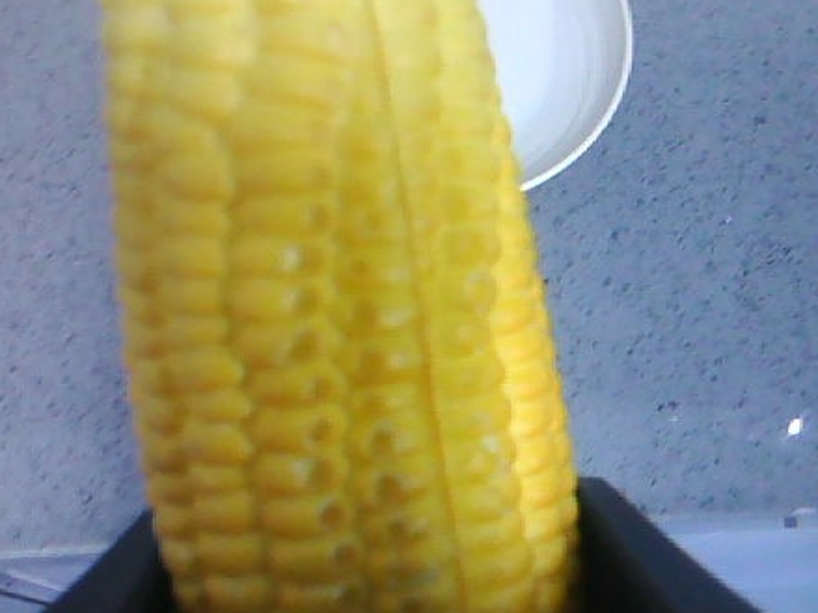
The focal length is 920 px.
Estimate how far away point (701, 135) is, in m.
0.447
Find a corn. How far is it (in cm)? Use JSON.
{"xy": [340, 354], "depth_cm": 8.9}
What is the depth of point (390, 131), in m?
0.088
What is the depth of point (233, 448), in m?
0.090
